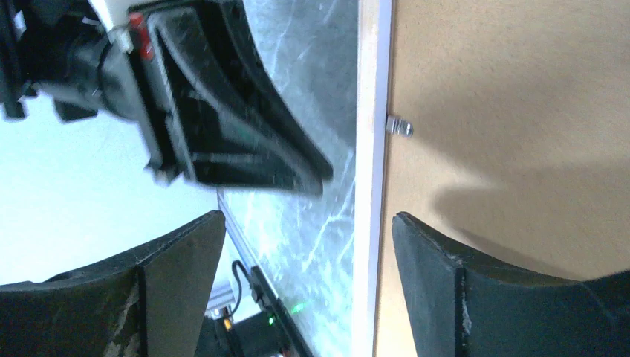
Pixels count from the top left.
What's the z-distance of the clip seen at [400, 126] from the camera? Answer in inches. 6.2in
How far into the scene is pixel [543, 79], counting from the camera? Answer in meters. 0.107m
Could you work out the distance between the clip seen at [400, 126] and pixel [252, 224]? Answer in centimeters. 36.5cm
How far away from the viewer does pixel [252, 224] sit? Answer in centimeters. 48.0cm
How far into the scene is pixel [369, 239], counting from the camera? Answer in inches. 7.4in
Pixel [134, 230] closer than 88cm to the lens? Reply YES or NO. YES
